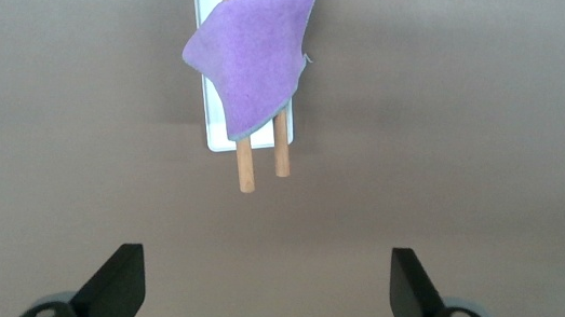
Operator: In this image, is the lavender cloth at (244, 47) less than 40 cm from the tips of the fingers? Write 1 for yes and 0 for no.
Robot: 1
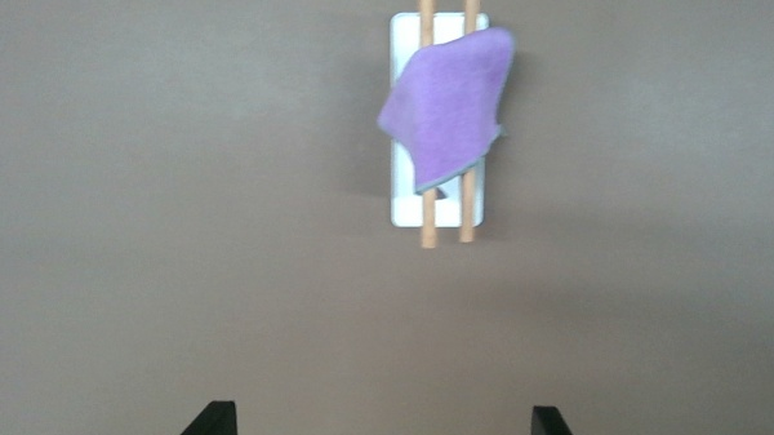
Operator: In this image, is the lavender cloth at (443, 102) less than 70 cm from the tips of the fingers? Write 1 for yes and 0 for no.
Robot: 1
